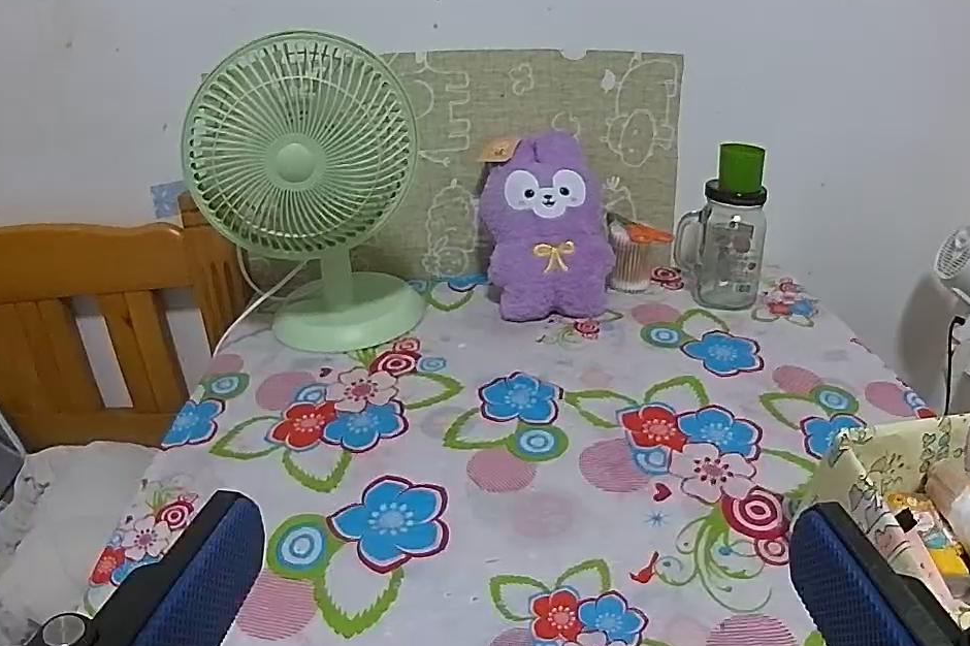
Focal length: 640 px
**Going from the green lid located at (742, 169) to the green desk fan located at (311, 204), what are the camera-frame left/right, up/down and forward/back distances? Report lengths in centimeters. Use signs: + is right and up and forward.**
(-42.6, -6.2, -12.3)

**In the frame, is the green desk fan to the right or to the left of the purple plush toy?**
left

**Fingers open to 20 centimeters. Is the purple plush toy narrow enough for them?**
Yes.

